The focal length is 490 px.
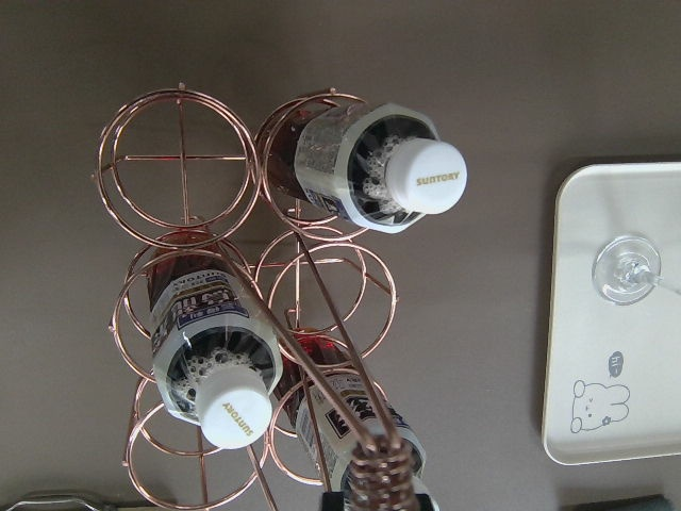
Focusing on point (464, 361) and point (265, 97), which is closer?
point (265, 97)

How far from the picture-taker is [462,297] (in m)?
0.474

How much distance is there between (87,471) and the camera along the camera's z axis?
1.543ft

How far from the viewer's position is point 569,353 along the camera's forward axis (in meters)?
0.497

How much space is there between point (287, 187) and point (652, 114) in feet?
1.142

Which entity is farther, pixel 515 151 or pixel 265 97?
pixel 515 151

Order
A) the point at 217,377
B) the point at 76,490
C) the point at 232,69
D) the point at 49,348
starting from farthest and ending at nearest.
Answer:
the point at 76,490 > the point at 49,348 > the point at 232,69 > the point at 217,377

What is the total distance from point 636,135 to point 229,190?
1.232 feet

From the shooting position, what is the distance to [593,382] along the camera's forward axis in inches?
19.95

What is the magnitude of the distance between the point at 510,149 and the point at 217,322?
0.317m

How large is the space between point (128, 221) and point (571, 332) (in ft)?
1.415

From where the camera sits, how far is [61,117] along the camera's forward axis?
0.404 m

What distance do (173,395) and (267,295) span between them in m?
0.206

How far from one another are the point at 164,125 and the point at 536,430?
466 mm

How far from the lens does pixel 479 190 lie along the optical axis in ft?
1.488

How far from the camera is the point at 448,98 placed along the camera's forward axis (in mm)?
433

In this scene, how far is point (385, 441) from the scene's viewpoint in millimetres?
155

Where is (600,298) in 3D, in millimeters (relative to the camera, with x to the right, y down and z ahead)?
(256, 40, 487)

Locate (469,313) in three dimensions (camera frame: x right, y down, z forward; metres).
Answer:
(0.124, 0.053, 0.478)

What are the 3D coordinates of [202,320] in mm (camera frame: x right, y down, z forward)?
(-73, 33, 261)

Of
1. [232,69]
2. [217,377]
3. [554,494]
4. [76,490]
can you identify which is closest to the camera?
[217,377]

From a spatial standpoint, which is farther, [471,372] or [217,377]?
[471,372]

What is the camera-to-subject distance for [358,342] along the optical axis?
1.544 feet
